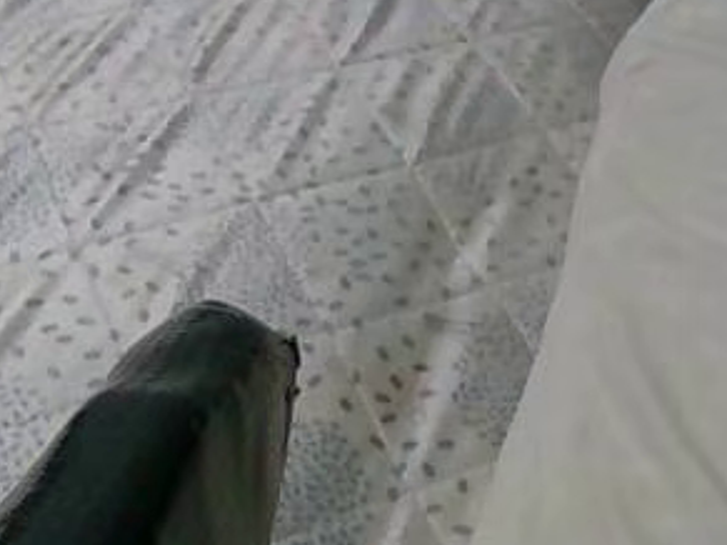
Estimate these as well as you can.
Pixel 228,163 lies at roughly 61 cm from the camera.
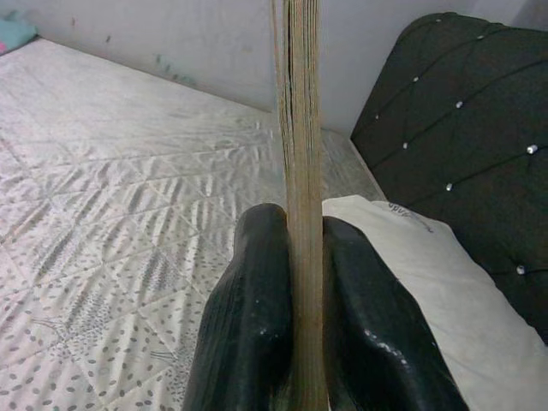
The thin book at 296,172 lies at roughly 8 cm from the camera.
